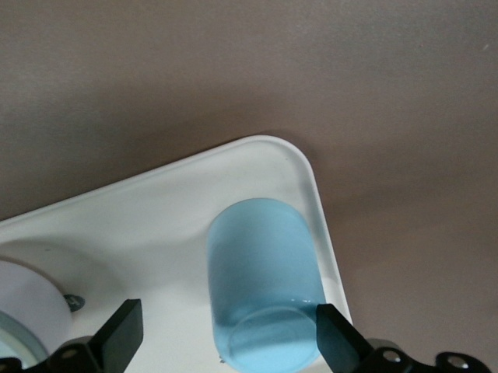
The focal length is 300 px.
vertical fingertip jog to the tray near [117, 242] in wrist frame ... up 0.8 inches
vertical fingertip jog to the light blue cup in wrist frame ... up 0.8 inches
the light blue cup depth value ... 5.6 inches
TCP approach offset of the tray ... 1.8 inches
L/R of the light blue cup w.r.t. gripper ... right
